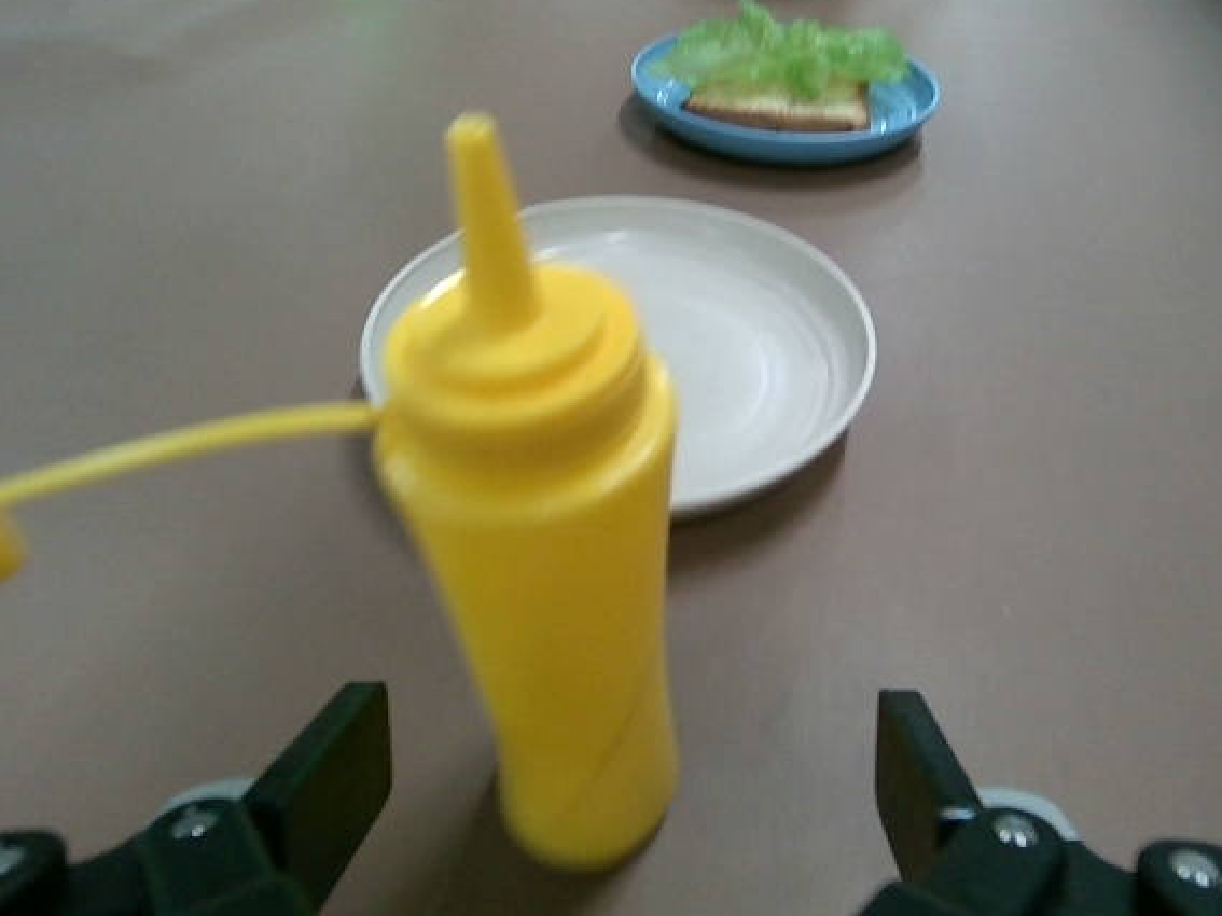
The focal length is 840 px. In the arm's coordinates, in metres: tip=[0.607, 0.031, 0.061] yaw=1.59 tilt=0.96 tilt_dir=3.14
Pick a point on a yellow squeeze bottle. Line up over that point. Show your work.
Yellow squeeze bottle: at (524, 440)
Spot straight below the gripper: (640, 706)
Gap right in the picture ≈ -0.014 m
Gap up in the picture ≈ -0.002 m
Picture right, in the arm's axes = (cos(yaw), sin(yaw)) = (cos(1.59), sin(1.59)) = (-0.019, 1.000)
Picture up, in the arm's axes = (-sin(yaw), cos(yaw)) = (-1.000, -0.019)
Move = gap right × picture right + gap up × picture up = -0.014 × (-0.019, 1.000) + (-0.002) × (-1.000, -0.019) = (0.002, -0.014) m
Goal = tip + move = (0.607, 0.031) + (0.002, -0.014) = (0.609, 0.017) m
Length of the move = √(0.002² + (-0.014)²) = 0.014 m
Lined up before moving (within 0.02 m)? 0.014 < 0.02, so yes
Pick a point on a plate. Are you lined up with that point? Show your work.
Plate: at (759, 324)
Spot straight below the gripper: (640, 706)
Gap right in the picture ≈ 0.044 m
Gap up in the picture ≈ 0.210 m
Picture right, in the arm's axes = (cos(yaw), sin(yaw)) = (cos(1.59), sin(1.59)) = (-0.019, 1.000)
Picture up, in the arm's axes = (-sin(yaw), cos(yaw)) = (-1.000, -0.019)
Move = gap right × picture right + gap up × picture up = 0.044 × (-0.019, 1.000) + 0.210 × (-1.000, -0.019) = (-0.211, 0.040) m
Goal = tip + move = (0.607, 0.031) + (-0.211, 0.040) = (0.396, 0.071) m
Length of the move = √((-0.211)² + 0.040²) = 0.215 m
Lined up (within 0.02 m)? 0.215 ≥ 0.02, so no
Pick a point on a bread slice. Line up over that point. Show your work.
Bread slice: at (841, 108)
Spot straight below the gripper: (640, 706)
Gap right in the picture ≈ 0.107 m
Gap up in the picture ≈ 0.412 m
Picture right, in the arm's axes = (cos(yaw), sin(yaw)) = (cos(1.59), sin(1.59)) = (-0.019, 1.000)
Picture up, in the arm's axes = (-sin(yaw), cos(yaw)) = (-1.000, -0.019)
Move = gap right × picture right + gap up × picture up = 0.107 × (-0.019, 1.000) + 0.412 × (-1.000, -0.019) = (-0.414, 0.099) m
Goal = tip + move = (0.607, 0.031) + (-0.414, 0.099) = (0.193, 0.130) m
Length of the move = √((-0.414)² + 0.099²) = 0.426 m
Lined up before moving (within 0.02 m)? 0.426 ≥ 0.02, so no
